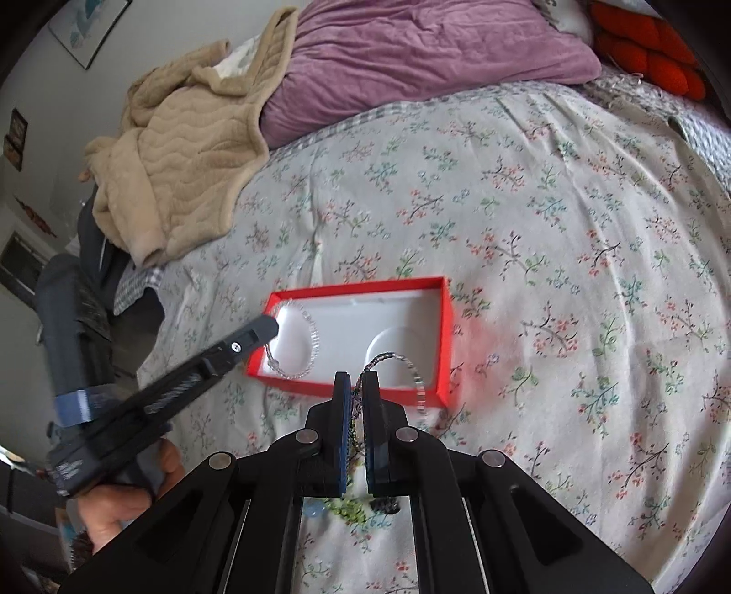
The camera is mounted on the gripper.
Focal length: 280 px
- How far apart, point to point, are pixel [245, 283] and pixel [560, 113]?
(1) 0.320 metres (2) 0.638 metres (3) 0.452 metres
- (2) 0.638 metres
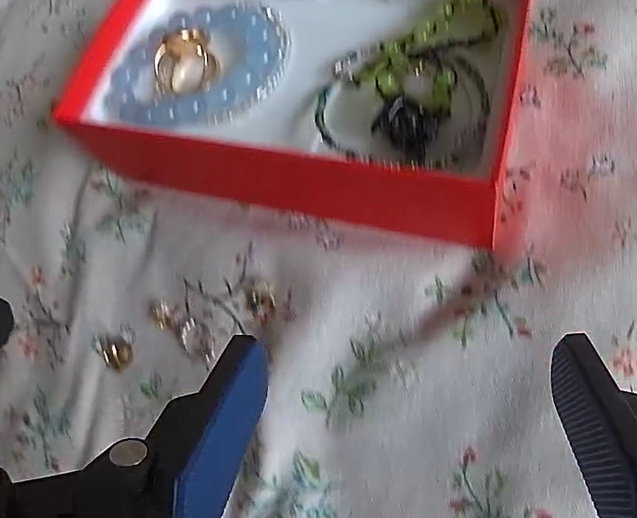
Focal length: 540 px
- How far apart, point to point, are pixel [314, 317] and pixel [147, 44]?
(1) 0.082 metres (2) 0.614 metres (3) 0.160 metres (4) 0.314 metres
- (3) 0.160 metres
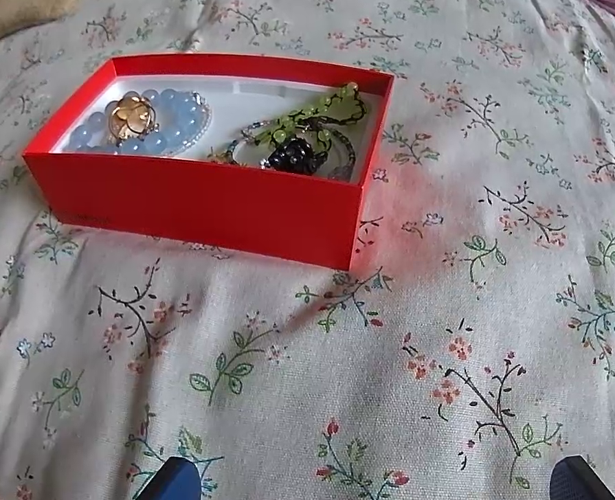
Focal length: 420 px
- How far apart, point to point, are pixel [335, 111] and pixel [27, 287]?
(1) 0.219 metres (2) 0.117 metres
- (1) 0.219 metres
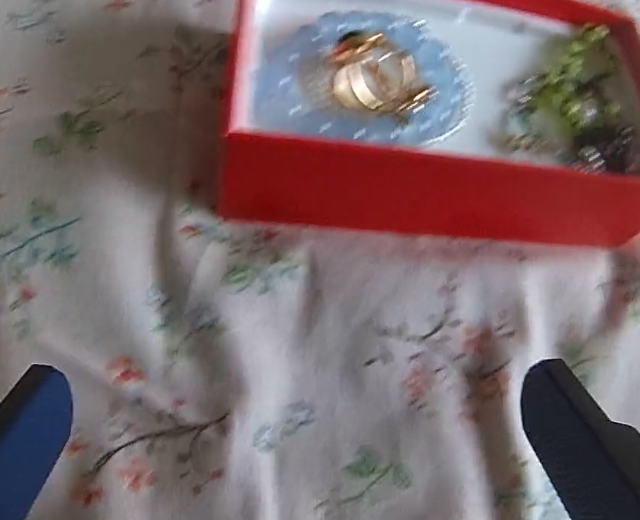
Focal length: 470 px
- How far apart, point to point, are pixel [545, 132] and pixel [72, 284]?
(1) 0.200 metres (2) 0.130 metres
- (1) 0.200 metres
